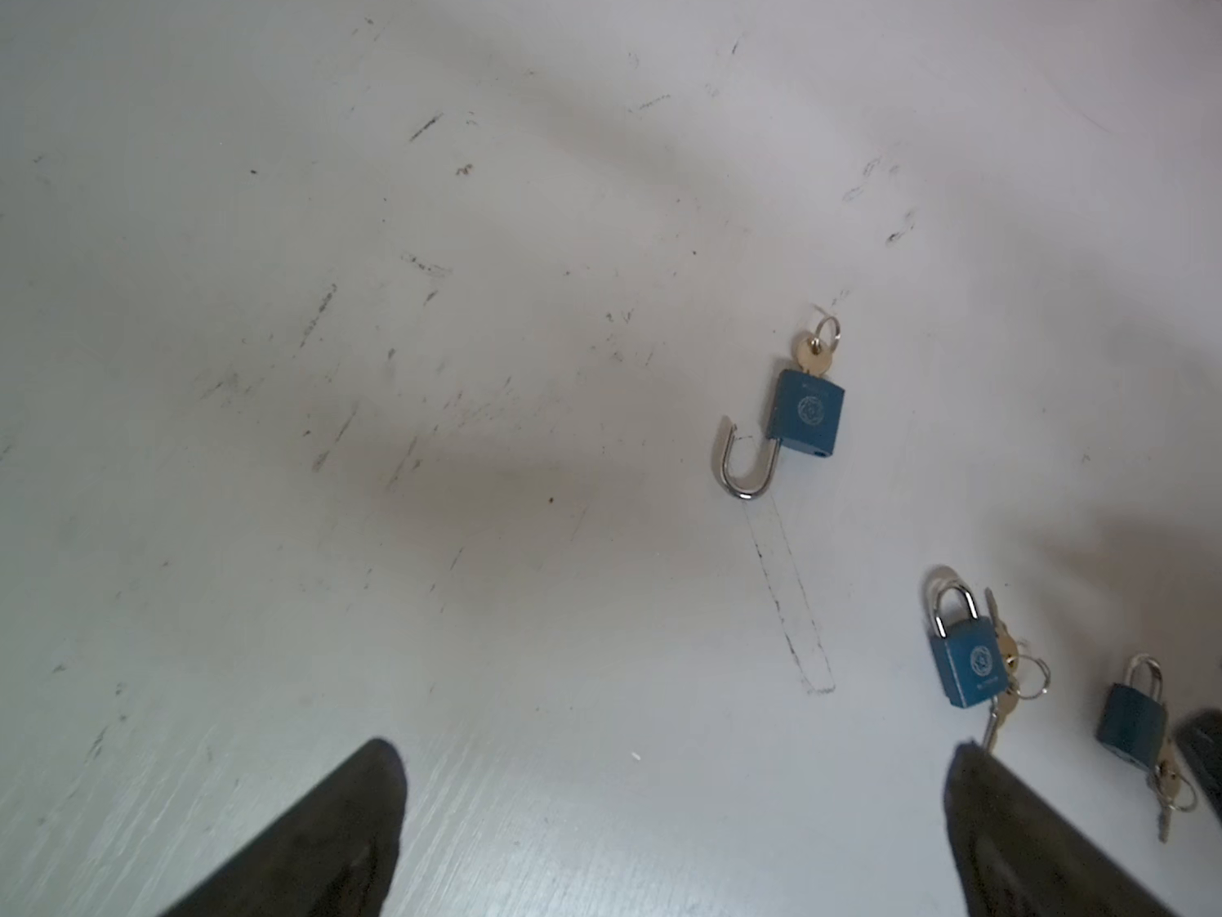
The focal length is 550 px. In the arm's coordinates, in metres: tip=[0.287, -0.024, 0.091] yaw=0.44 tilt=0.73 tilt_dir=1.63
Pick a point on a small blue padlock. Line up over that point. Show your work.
Small blue padlock: pixel (1132, 726)
Going straight down, the gripper lands at: (586, 695)
Gap right in the picture: about 0.217 m
Gap up in the picture: about -0.022 m
Picture right, in the arm's axes = (cos(yaw), sin(yaw)) = (cos(0.44), sin(0.44)) = (0.905, 0.426)
Picture up, in the arm's axes = (-sin(yaw), cos(yaw)) = (-0.426, 0.905)
Move = gap right * picture right + gap up * picture up = 0.217 * (0.905, 0.426) + (-0.022) * (-0.426, 0.905) = (0.206, 0.073) m
New position = tip + move = (0.287, -0.024) + (0.206, 0.073) = (0.493, 0.049) m
Distance to move = sqrt(0.206^2 + 0.073^2) = 0.219 m
Lined up already (within 0.02 m)? 0.219 >= 0.02, so no
